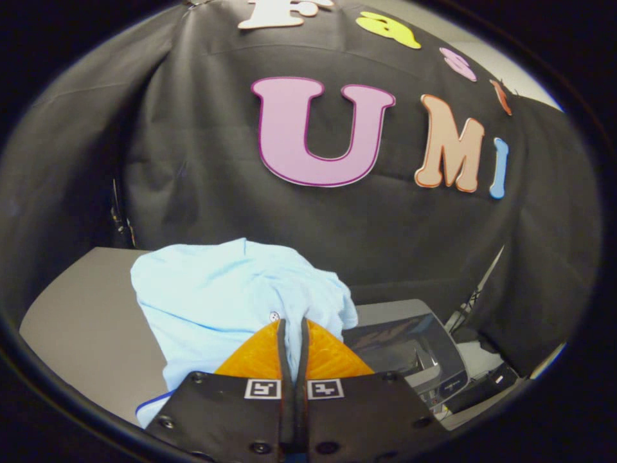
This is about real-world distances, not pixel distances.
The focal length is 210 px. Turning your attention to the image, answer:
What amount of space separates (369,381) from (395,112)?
21.55 inches

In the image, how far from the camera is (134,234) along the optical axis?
404 mm

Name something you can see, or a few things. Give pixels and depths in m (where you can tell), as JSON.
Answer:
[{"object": "grey table", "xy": [76, 321]}, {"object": "light blue garment", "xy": [218, 299]}, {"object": "washing machine", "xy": [411, 347], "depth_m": 0.365}]

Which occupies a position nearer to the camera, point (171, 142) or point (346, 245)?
point (171, 142)

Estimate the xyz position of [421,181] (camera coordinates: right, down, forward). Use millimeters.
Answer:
(297, -153, 479)

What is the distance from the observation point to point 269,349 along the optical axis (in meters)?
0.092

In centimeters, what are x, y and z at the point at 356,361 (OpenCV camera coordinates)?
(2.4, 7.1, 8.1)

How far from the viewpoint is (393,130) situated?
0.415 metres

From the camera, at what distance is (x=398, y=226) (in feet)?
1.748

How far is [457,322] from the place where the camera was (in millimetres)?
1018

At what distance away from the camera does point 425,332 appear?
0.396 meters

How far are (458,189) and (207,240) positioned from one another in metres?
0.728

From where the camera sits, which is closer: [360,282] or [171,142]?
[171,142]

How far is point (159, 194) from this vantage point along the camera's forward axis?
39.3cm

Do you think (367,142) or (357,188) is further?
(357,188)

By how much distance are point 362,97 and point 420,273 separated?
0.618m

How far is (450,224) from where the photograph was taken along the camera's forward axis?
0.557m

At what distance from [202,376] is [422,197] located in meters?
0.594
